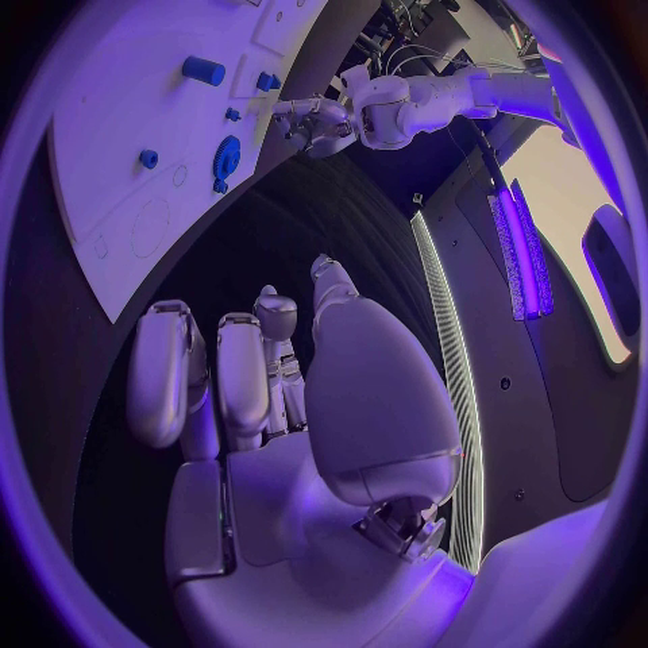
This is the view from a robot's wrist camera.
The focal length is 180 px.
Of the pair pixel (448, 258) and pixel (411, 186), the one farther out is pixel (411, 186).
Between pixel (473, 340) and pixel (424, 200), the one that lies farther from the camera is pixel (424, 200).
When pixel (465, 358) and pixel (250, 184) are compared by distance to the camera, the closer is pixel (250, 184).
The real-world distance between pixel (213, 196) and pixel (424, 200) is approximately 3.78 m.
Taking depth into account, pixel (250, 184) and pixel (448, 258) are 2.58 m apart.
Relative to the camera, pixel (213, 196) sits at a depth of 0.27 m.
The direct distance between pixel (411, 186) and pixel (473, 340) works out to 2.46 m.
